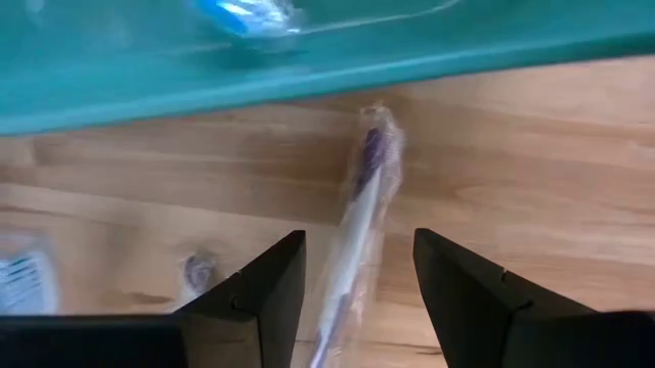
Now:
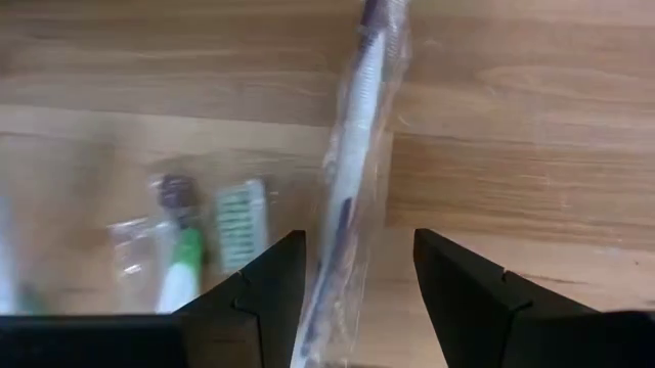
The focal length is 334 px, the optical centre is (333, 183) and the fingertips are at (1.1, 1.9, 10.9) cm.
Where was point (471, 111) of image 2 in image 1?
[449, 219]
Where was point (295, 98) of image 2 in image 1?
[300, 201]
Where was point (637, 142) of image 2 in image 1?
[579, 249]
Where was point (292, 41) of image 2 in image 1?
[298, 155]
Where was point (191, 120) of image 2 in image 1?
[212, 213]
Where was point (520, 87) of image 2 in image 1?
[490, 203]
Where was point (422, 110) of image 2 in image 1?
[408, 216]
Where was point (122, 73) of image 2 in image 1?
[149, 170]
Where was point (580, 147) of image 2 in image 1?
[536, 251]
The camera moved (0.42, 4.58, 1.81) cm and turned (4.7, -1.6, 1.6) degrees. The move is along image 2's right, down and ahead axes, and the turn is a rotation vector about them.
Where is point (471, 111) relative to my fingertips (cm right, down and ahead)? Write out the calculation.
Match in image 1: (449, 219)
Lens distortion: small
With the camera's turn undone = (449, 219) rotated by (-4.7, 1.6, -1.6) degrees = (462, 244)
Parallax in y = 244 - 111 = 133 px
Pixels from centre = 244 - 183 = 61 px
Depth = (focal length × move down - pixels from centre × move ahead) / parallax = (334 × 4.58 - 61 × 1.81) / 133 = (1529.72 - 110.41) / 133 = 1419.31 / 133 = 10.7 cm
Right of the camera = (x - centre x) × depth / focal length = (471 - 333) × 10.7 / 334 = 4.4 cm
Down from the camera = (y - centre y) × depth / focal length = (111 - 183) × 10.7 / 334 = -2.3 cm
Offset = (right, down, depth) - fingertips = (4.4, -2.3, 10.7) - (1.1, 1.9, 10.9) = (3.3, -4.2, -0.2) cm
Between the fingers? no
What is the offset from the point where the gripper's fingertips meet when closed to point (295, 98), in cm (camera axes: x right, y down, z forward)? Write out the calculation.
Match in image 1: (300, 201)
Lens distortion: small
With the camera's turn undone = (300, 201) rotated by (-4.7, 1.6, -1.6) degrees = (310, 229)
Parallax in y = 229 - 98 = 131 px
Pixels from centre = 229 - 183 = 46 px
Depth = (focal length × move down - pixels from centre × move ahead) / parallax = (334 × 4.58 - 46 × 1.81) / 131 = (1529.72 - 83.26) / 131 = 1446.46 / 131 = 11.0 cm
Right of the camera = (x - centre x) × depth / focal length = (295 - 333) × 11.0 / 334 = -1.3 cm
Down from the camera = (y - centre y) × depth / focal length = (98 - 183) × 11.0 / 334 = -2.8 cm
Offset = (right, down, depth) - fingertips = (-1.3, -2.8, 11.0) - (1.1, 1.9, 10.9) = (-2.4, -4.7, 0.1) cm
Between the fingers? no
